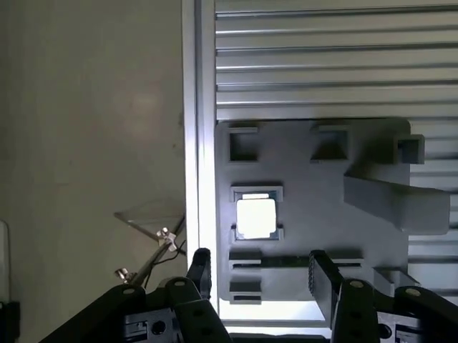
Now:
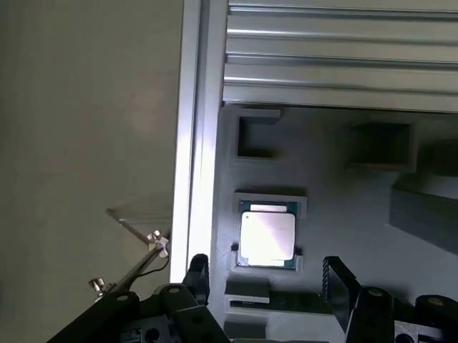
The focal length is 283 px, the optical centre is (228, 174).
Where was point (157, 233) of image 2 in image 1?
[165, 230]
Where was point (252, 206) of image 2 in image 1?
[243, 195]
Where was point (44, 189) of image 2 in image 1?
[54, 199]
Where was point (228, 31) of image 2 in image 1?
[216, 68]
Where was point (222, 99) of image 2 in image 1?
[216, 119]
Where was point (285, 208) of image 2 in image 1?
[267, 195]
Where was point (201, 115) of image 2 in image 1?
[201, 131]
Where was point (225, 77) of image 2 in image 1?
[217, 102]
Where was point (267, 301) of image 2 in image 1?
[259, 262]
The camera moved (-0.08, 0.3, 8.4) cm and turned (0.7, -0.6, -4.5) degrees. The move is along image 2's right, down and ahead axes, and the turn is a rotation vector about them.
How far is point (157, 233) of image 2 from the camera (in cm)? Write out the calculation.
Match in image 1: (165, 230)
Lens distortion: small
With the camera's turn undone = (165, 230) rotated by (-0.7, 0.6, 4.5) degrees = (164, 228)
Shift in x = 164 - 157 = 7 px, too small to triangulate
Estimated depth: about 72.8 cm
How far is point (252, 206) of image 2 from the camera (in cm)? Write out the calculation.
Match in image 1: (243, 195)
Lens distortion: small
With the camera's turn undone = (243, 195) rotated by (-0.7, 0.6, 4.5) degrees = (244, 200)
Shift in x = 244 - 252 = -8 px, too small to triangulate
Estimated depth: about 21.9 cm
